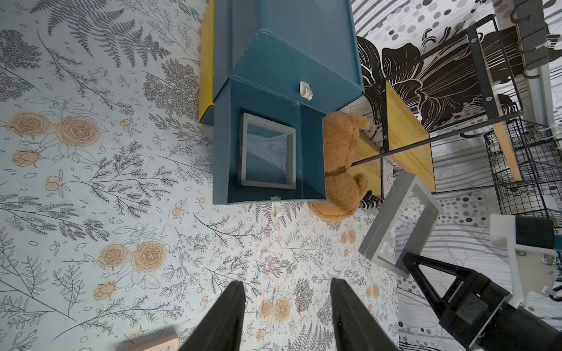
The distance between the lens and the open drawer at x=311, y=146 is 38.2 cm.
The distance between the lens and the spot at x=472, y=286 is 21.6 cm.
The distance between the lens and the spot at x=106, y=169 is 27.0 cm.
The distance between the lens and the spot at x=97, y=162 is 26.6 cm.
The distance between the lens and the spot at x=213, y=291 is 32.5 cm.
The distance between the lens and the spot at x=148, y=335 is 26.5 cm.
